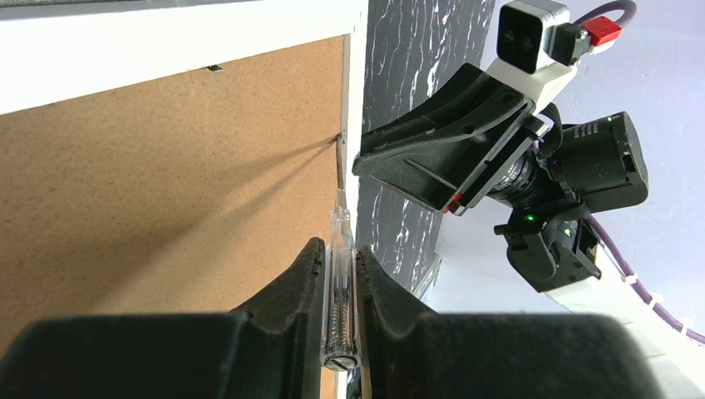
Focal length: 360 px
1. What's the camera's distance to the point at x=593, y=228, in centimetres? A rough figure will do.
35 cm
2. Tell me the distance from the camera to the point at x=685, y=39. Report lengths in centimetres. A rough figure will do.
50 cm
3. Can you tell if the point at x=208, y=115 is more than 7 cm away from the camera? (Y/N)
Y
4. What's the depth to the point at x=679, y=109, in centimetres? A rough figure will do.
53 cm
